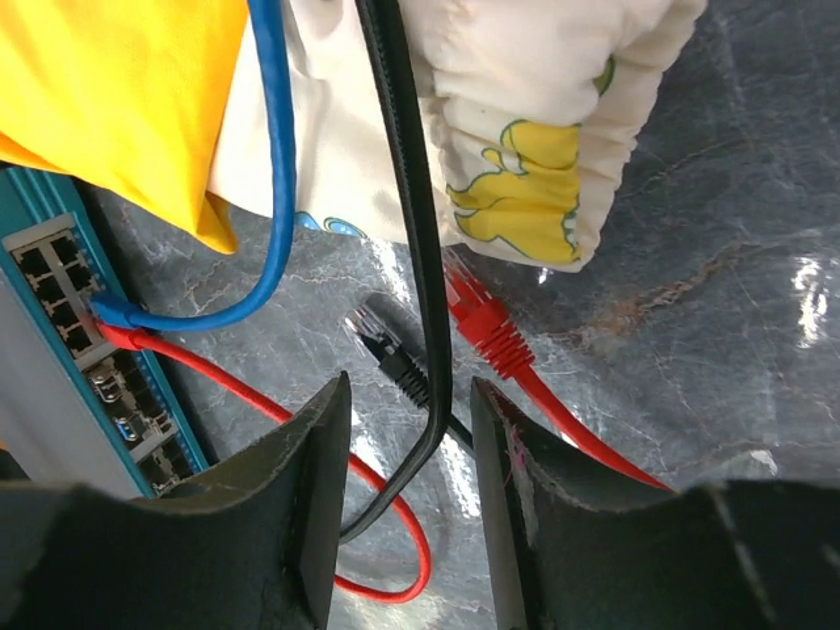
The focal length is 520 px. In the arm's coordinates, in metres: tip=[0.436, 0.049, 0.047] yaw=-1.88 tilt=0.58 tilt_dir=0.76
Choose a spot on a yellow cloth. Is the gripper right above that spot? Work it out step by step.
Yellow cloth: pixel (114, 84)
Spot straight below the gripper: (459, 330)
Error right in the image ≈ -0.070 m
Error up in the image ≈ 0.079 m
Image right, in the arm's axes = (cos(yaw), sin(yaw)) = (cos(-1.88), sin(-1.88)) = (-0.304, -0.953)
Image up, in the arm's axes = (-sin(yaw), cos(yaw)) = (0.953, -0.304)
Move = error right × image right + error up × image up = -0.070 × (-0.304, -0.953) + 0.079 × (0.953, -0.304) = (0.097, 0.043) m
Target = tip + move = (0.436, 0.049) + (0.097, 0.043) = (0.533, 0.092) m
Length of the move = √(0.097² + 0.043²) = 0.106 m
Lined up (within 0.02 m)? 0.106 ≥ 0.02, so no
